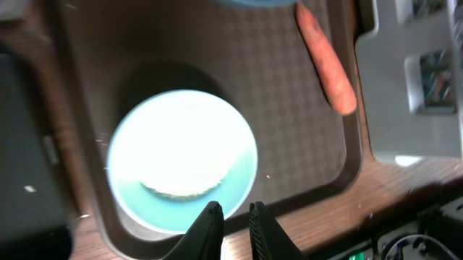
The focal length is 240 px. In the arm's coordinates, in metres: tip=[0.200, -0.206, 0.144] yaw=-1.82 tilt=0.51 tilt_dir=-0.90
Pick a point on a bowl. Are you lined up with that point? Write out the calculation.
Bowl: at (184, 134)
Spot straight below the gripper: (185, 156)
Error right in the picture ≈ 0.000 m
Error up in the picture ≈ 0.022 m
Picture right, in the arm's axes = (cos(yaw), sin(yaw)) = (cos(-1.82), sin(-1.82)) = (-0.247, -0.969)
Picture up, in the arm's axes = (-sin(yaw), cos(yaw)) = (0.969, -0.247)
Move = error right * picture right + error up * picture up = 0.000 * (-0.247, -0.969) + 0.022 * (0.969, -0.247) = (0.021, -0.005) m
Goal = tip + move = (0.200, -0.206) + (0.021, -0.005) = (0.221, -0.211) m
Length of the move = sqrt(0.021^2 + (-0.005)^2) = 0.022 m
Lined up (within 0.02 m)? 0.022 >= 0.02, so no
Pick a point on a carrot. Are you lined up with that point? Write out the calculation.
Carrot: at (333, 78)
Spot straight below the gripper: (185, 156)
Error right in the picture ≈ 0.161 m
Error up in the picture ≈ 0.083 m
Picture right, in the arm's axes = (cos(yaw), sin(yaw)) = (cos(-1.82), sin(-1.82)) = (-0.247, -0.969)
Picture up, in the arm's axes = (-sin(yaw), cos(yaw)) = (0.969, -0.247)
Move = error right * picture right + error up * picture up = 0.161 * (-0.247, -0.969) + 0.083 * (0.969, -0.247) = (0.041, -0.177) m
Goal = tip + move = (0.200, -0.206) + (0.041, -0.177) = (0.241, -0.383) m
Length of the move = sqrt(0.041^2 + (-0.177)^2) = 0.182 m
Lined up (within 0.02 m)? 0.182 >= 0.02, so no
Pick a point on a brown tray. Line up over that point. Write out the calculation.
Brown tray: at (142, 48)
Spot straight below the gripper: (185, 156)
Error right in the picture ≈ -0.039 m
Error up in the picture ≈ 0.103 m
Picture right, in the arm's axes = (cos(yaw), sin(yaw)) = (cos(-1.82), sin(-1.82)) = (-0.247, -0.969)
Picture up, in the arm's axes = (-sin(yaw), cos(yaw)) = (0.969, -0.247)
Move = error right * picture right + error up * picture up = -0.039 * (-0.247, -0.969) + 0.103 * (0.969, -0.247) = (0.109, 0.012) m
Goal = tip + move = (0.200, -0.206) + (0.109, 0.012) = (0.309, -0.194) m
Length of the move = sqrt(0.109^2 + 0.012^2) = 0.110 m
Already lined up (within 0.02 m)? 0.110 >= 0.02, so no
